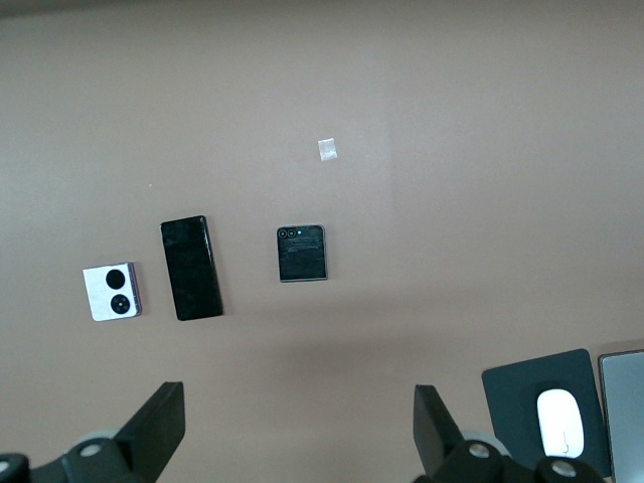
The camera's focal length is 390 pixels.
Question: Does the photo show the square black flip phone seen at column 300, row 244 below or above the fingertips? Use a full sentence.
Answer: The square black flip phone seen at column 300, row 244 appears above the fingertips in the photo.

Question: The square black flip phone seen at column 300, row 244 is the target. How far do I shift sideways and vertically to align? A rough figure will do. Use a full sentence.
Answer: Aligning the claw with the square black flip phone seen at column 300, row 244 in the gripper's frame takes 3 cm to the left and 3 cm up.

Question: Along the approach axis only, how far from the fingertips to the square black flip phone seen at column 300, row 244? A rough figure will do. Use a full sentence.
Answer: Along where the gripper points, the separation between its tips and the square black flip phone seen at column 300, row 244 is 43 cm.

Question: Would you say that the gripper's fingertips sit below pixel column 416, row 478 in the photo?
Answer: No.

